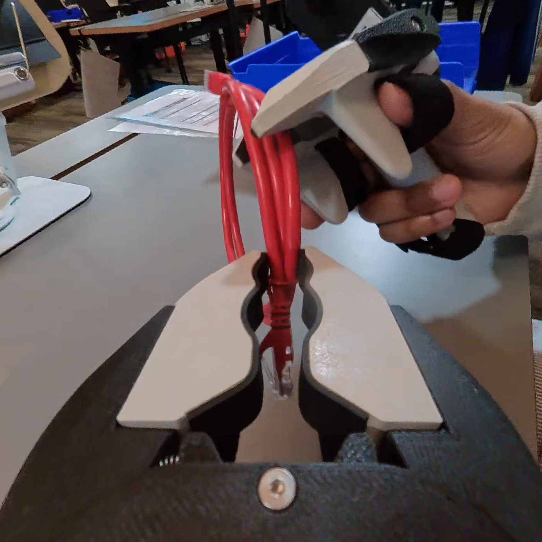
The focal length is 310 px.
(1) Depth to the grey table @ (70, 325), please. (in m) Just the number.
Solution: 0.264
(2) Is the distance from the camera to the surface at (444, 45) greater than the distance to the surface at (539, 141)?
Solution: Yes.
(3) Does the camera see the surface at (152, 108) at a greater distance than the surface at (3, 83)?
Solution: Yes.
